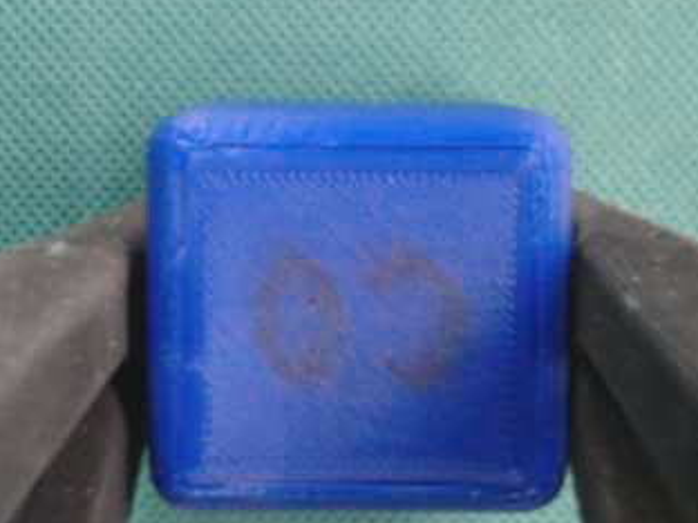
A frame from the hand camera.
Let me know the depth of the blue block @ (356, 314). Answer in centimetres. Around 12.7 cm.
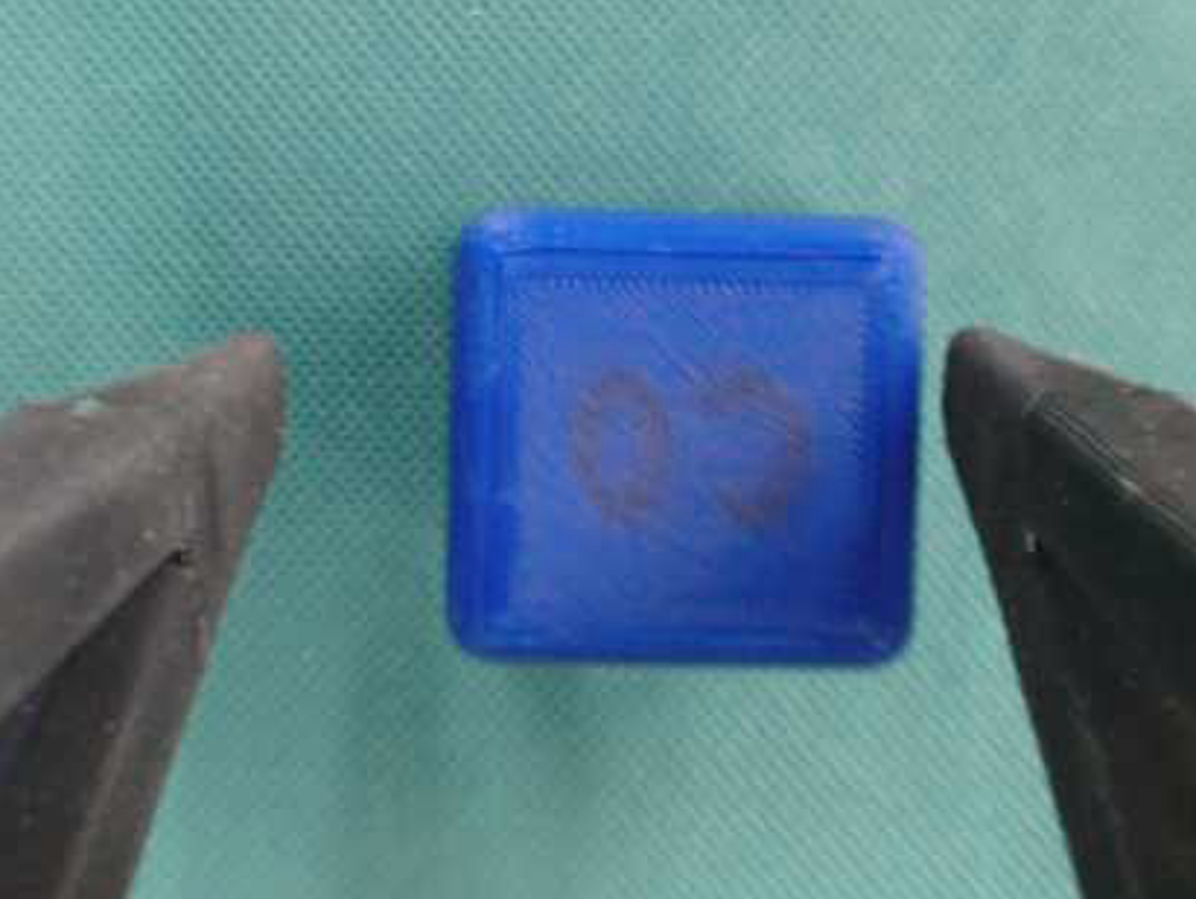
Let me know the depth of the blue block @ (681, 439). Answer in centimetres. Around 15.3 cm.
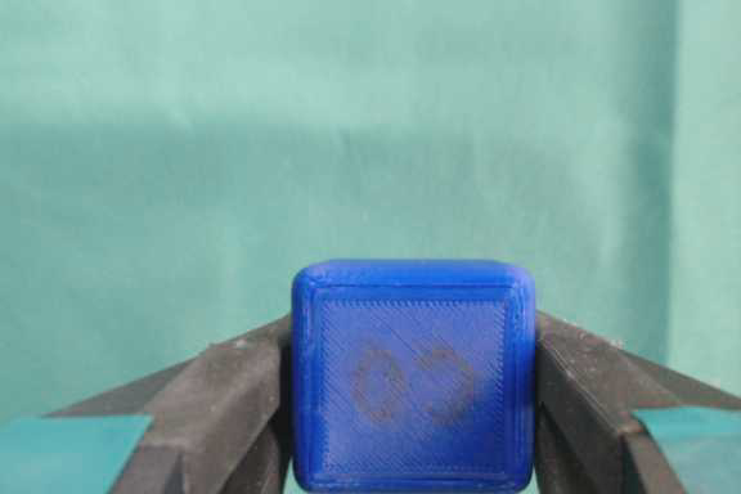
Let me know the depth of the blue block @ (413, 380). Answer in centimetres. Around 13.3 cm.
